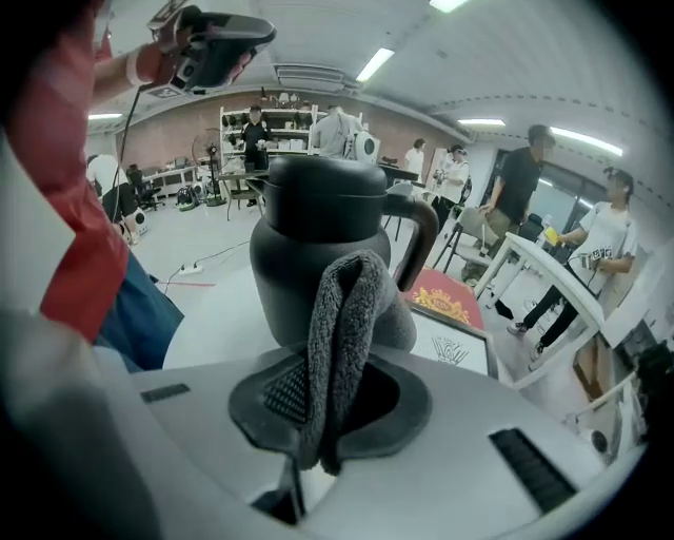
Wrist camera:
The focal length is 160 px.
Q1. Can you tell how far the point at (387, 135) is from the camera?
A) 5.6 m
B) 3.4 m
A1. B

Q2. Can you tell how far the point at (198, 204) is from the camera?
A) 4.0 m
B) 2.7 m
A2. B

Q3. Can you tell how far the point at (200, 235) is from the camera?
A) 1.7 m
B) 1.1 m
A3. A

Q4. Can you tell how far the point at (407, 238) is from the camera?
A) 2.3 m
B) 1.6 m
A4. A

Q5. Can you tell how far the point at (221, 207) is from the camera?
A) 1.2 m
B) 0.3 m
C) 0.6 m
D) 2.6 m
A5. D

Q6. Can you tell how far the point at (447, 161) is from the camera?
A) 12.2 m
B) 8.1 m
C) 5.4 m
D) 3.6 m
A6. D

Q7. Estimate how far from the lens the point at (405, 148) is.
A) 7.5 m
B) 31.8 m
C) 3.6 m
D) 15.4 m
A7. C

